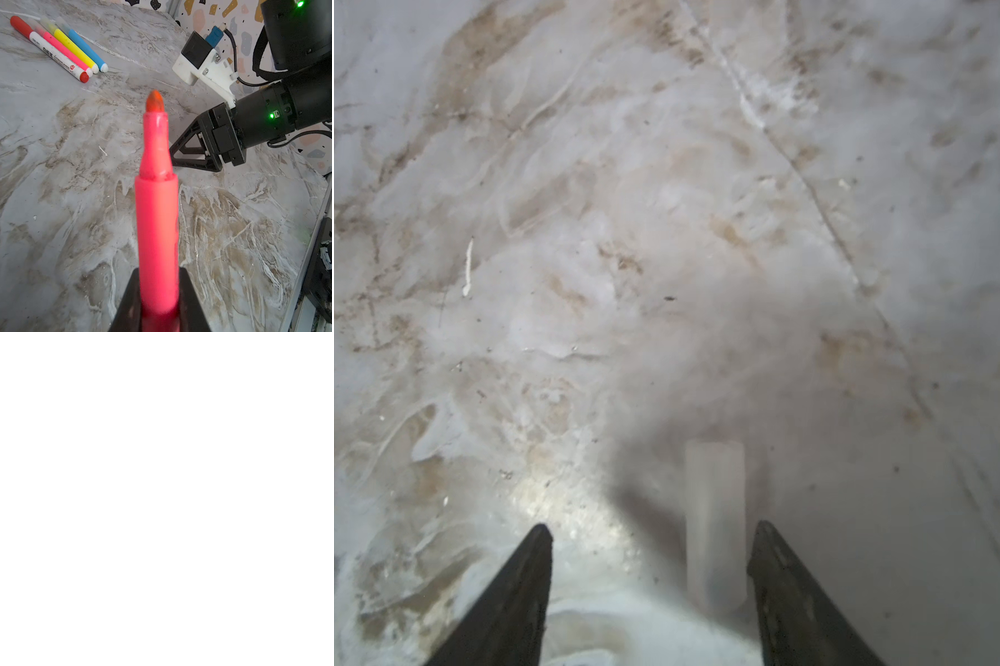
Work out how the tool tip must move in its own frame to touch the pen cap at (715, 507). I need it in millimetres.
Answer: right by 18 mm; up by 0 mm; forward by 9 mm
